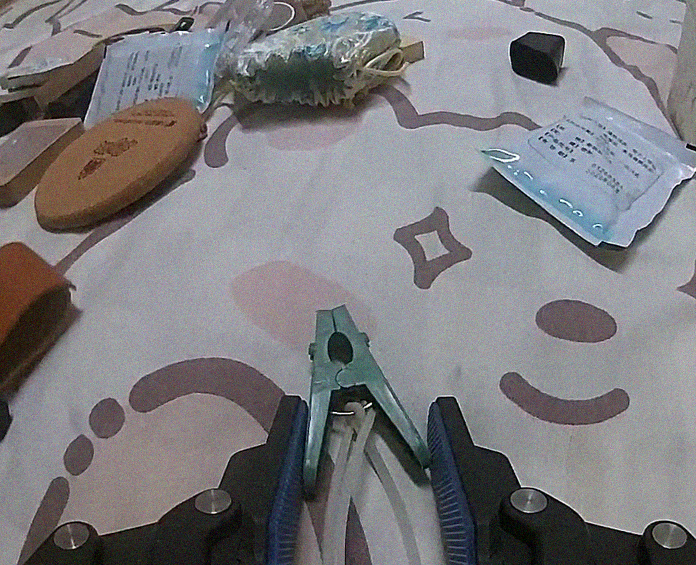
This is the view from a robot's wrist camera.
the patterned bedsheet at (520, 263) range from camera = 144 mm
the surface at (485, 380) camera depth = 118 mm
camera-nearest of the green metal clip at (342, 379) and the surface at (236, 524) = the surface at (236, 524)
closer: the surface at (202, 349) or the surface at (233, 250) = the surface at (202, 349)
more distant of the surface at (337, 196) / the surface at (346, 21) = the surface at (346, 21)
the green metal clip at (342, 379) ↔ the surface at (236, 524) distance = 51 mm
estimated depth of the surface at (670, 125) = 202 mm
